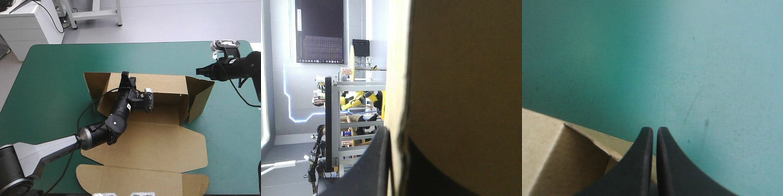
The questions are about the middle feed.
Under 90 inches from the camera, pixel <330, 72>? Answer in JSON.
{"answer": false}
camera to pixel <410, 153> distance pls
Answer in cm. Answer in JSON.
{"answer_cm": 8.5}
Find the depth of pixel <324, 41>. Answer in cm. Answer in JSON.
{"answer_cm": 490.9}
